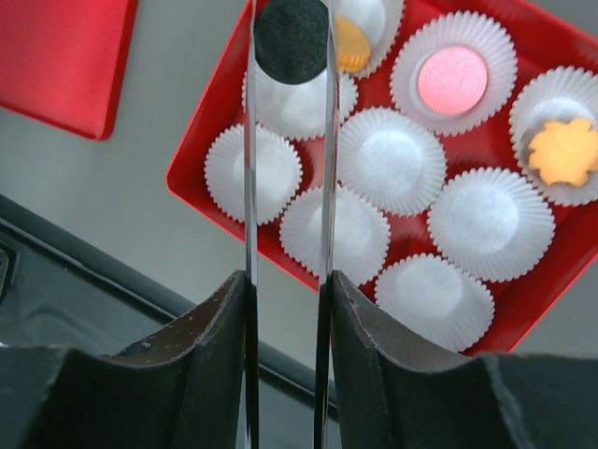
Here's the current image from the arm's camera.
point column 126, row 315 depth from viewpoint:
353 mm
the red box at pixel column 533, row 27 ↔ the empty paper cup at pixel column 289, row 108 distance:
155 mm
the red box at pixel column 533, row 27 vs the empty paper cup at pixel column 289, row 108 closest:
The red box
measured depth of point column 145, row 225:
334 mm
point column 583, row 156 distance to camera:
230 mm
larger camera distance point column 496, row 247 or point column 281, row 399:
Point column 281, row 399
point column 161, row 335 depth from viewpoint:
82 mm
